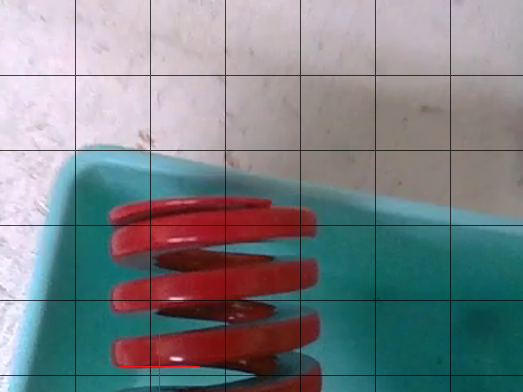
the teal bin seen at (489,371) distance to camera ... 16 cm.
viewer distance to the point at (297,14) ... 19 cm.
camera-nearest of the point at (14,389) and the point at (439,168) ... The point at (14,389).
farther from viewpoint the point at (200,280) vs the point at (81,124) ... The point at (81,124).
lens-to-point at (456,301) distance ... 16 cm.
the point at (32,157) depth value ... 17 cm.
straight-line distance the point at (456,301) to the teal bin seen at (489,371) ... 2 cm.
